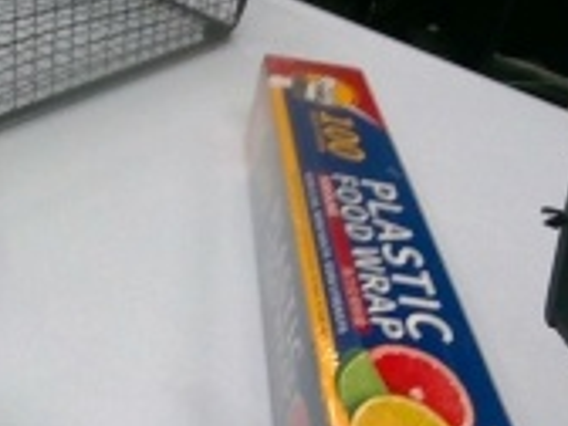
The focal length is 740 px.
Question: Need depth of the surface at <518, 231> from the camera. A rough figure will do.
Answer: 39 centimetres

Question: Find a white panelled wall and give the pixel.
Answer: no white panelled wall in view

